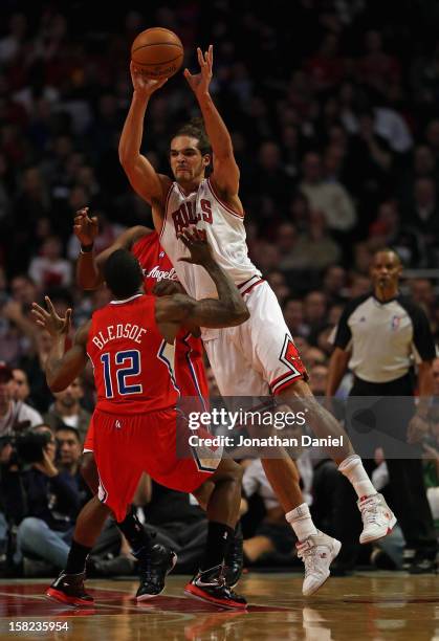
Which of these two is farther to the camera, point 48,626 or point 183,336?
point 183,336

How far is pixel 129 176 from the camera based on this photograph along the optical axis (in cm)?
1406

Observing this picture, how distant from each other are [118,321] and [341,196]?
16.4 metres

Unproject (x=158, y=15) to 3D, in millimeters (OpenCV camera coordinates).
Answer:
(-858, -4314, 32787)

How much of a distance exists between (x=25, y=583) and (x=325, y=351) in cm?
729

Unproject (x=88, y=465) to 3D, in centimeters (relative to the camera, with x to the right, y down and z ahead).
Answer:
(-78, 86, 1377)

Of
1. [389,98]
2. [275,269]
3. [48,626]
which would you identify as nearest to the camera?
[48,626]

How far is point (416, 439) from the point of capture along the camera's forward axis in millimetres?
18313

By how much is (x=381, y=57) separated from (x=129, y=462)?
20427mm

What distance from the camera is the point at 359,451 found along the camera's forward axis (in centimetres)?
1860

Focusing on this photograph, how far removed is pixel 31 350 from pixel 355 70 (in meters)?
10.7

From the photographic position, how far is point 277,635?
11.0 m

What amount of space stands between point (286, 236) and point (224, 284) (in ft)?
47.3

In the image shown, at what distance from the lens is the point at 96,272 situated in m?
14.5

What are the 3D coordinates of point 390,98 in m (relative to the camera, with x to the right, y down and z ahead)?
(2.37, -3.08, 32.27)

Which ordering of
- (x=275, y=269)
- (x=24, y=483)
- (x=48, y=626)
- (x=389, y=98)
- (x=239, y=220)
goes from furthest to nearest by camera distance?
(x=389, y=98)
(x=275, y=269)
(x=24, y=483)
(x=239, y=220)
(x=48, y=626)

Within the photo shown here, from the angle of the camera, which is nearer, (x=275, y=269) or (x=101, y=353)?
(x=101, y=353)

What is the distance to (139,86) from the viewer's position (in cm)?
1353

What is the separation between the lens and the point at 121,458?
1281cm

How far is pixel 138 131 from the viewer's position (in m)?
13.7

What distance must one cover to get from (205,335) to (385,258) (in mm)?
4609

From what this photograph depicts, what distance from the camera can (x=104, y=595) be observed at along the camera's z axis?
48.3 ft

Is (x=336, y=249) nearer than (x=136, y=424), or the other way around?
(x=136, y=424)
